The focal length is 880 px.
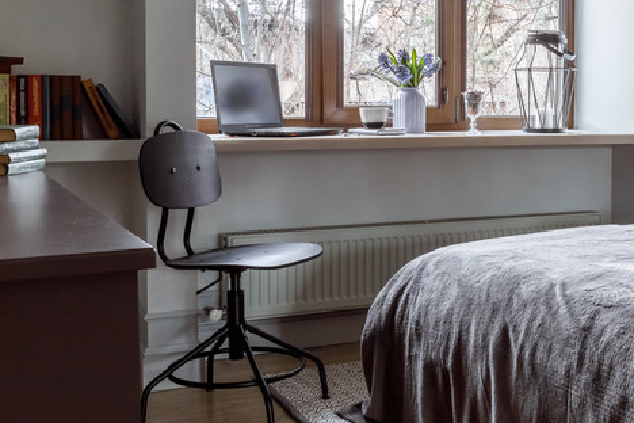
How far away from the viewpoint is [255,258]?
9.02 ft

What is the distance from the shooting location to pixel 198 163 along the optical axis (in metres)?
2.90

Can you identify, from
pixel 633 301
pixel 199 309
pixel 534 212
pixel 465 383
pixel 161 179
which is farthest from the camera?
pixel 534 212

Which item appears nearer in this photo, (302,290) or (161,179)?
(161,179)

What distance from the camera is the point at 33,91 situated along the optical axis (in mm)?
3059

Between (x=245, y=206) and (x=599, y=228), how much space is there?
4.82 feet

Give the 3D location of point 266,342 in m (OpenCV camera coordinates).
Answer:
(-0.19, 0.50, 3.54)

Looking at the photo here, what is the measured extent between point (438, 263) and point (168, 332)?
1.20 m

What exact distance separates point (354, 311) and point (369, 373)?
1.09 meters

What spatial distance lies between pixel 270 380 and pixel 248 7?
148cm

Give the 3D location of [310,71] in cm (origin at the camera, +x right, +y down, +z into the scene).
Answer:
(-2, -59, 367)

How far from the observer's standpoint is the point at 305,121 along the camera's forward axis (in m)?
3.70

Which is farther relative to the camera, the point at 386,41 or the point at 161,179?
the point at 386,41

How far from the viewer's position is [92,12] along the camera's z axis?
329 cm

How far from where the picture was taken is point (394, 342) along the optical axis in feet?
8.06

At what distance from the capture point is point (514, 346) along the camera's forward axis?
6.34 ft

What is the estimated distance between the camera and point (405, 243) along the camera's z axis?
3.68m

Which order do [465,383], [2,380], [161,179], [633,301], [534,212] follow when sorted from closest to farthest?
1. [2,380]
2. [633,301]
3. [465,383]
4. [161,179]
5. [534,212]

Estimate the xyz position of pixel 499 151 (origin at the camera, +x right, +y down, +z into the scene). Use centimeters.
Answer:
(82, -27, 387)

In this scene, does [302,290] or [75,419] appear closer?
[75,419]

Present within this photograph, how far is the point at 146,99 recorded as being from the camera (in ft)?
10.1

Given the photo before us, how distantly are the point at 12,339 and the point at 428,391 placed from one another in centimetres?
159

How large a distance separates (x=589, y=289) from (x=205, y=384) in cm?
154
